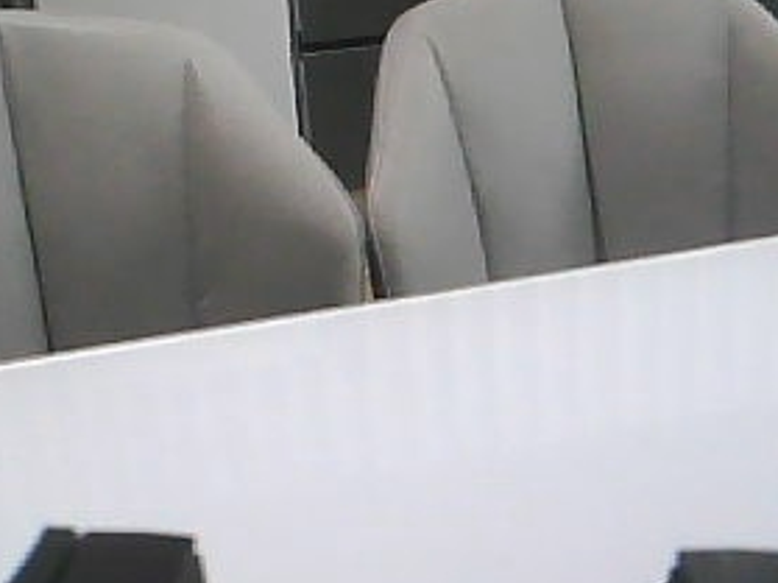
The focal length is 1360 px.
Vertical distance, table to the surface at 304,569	0 millimeters
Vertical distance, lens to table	323 millimeters
